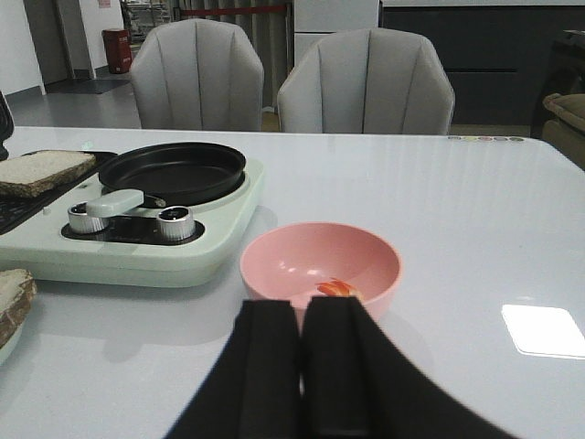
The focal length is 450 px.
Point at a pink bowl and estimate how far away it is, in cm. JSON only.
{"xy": [289, 260], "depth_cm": 41.9}
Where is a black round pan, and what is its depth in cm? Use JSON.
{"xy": [189, 173], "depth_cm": 55.9}
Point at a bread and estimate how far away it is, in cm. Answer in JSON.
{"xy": [27, 176], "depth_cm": 51.4}
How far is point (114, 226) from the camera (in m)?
0.420
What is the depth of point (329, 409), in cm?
7.7
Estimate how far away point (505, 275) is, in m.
0.449
